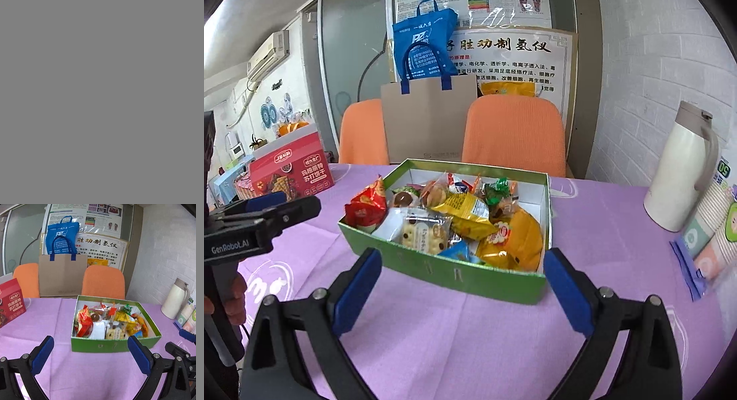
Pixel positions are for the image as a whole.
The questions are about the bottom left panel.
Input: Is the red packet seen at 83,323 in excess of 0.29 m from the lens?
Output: nope
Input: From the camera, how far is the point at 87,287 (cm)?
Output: ~70.4 cm
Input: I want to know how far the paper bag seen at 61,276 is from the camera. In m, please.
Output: ~0.721 m
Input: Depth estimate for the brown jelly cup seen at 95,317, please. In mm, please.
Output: ~276 mm
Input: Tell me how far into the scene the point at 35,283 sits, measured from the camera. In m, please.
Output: ~0.691 m
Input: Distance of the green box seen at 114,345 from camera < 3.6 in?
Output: nope
